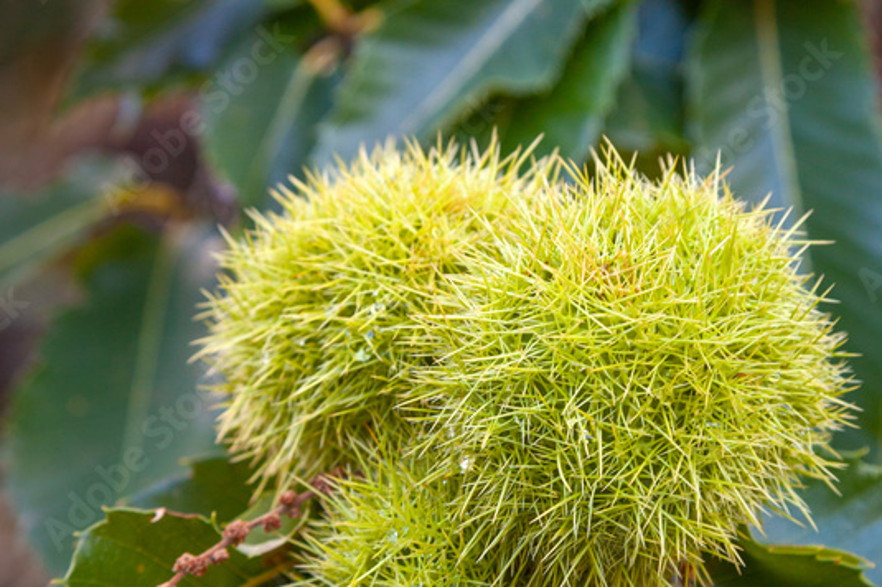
Can the hand, opened 9 cm, get around the spiky green chestnut burr at pixel (x=628, y=376)?
Yes.

Between the spiky green chestnut burr at pixel (x=628, y=376) and the green leaf at pixel (x=810, y=155), what's closest to the camera? Tell me briefly.
The spiky green chestnut burr sits closer.

